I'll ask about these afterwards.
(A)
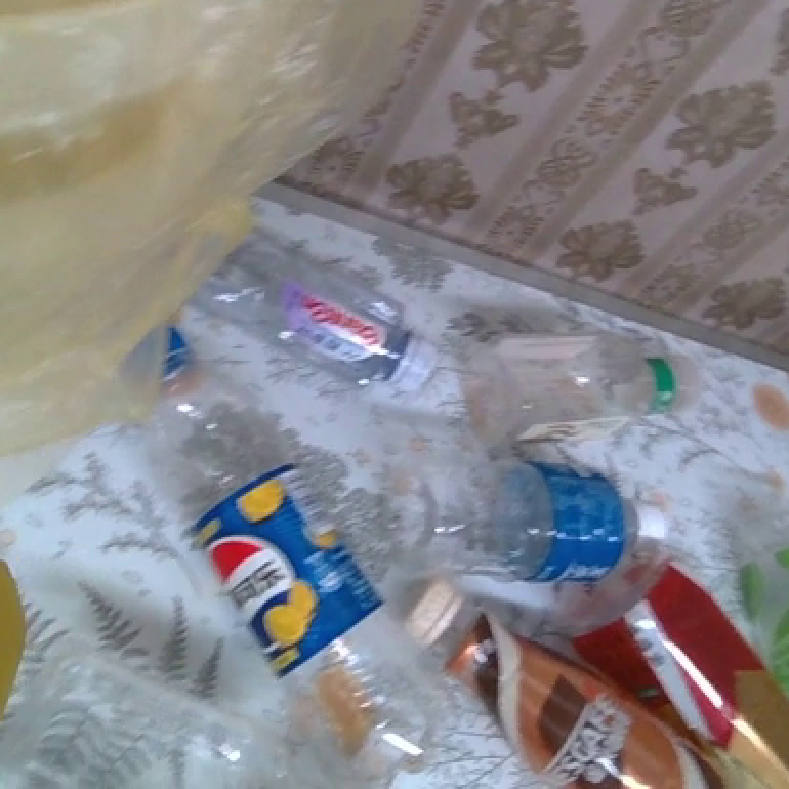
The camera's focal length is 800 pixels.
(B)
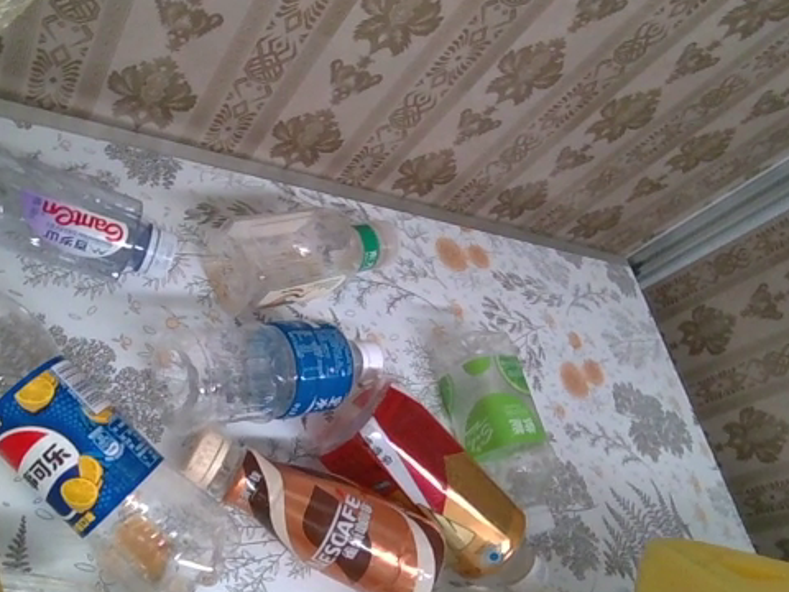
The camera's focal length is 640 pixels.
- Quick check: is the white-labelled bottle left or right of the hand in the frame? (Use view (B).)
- left
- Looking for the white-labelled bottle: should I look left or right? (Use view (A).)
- right
